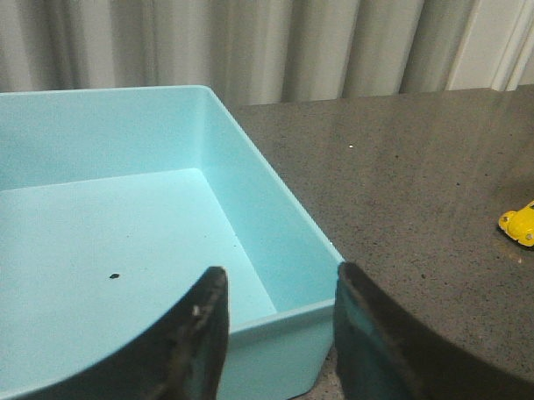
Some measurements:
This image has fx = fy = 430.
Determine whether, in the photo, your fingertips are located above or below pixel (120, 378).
above
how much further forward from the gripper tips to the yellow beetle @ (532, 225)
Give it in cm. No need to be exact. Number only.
33
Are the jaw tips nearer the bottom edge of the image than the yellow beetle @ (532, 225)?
yes
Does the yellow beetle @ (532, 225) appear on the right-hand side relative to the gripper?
yes
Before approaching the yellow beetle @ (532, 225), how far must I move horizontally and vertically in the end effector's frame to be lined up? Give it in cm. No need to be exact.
28 right, 13 down
